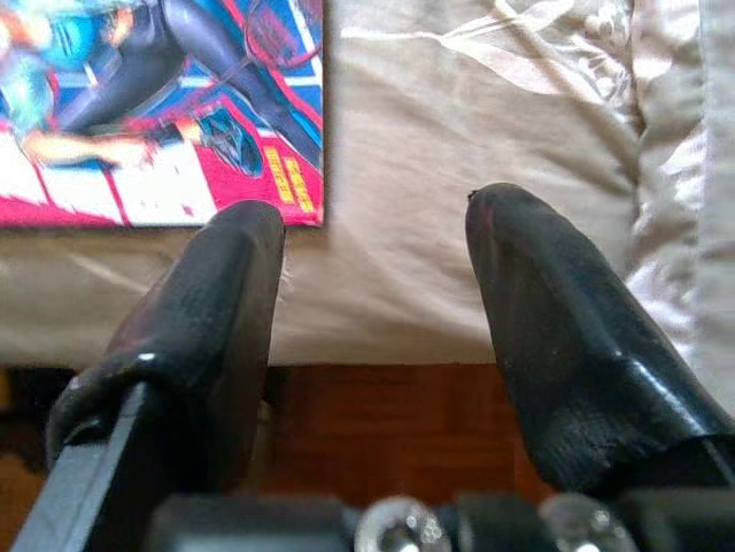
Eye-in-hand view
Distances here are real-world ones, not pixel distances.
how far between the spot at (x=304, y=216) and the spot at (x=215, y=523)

20.3 cm

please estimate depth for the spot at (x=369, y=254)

25.9 cm

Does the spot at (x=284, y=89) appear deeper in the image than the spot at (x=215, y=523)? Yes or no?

Yes

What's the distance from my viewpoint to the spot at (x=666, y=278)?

21.6 cm

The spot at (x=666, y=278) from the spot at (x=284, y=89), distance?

21.3 cm

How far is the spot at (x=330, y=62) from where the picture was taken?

24.7 cm

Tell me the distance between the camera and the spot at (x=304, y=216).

24.1 cm

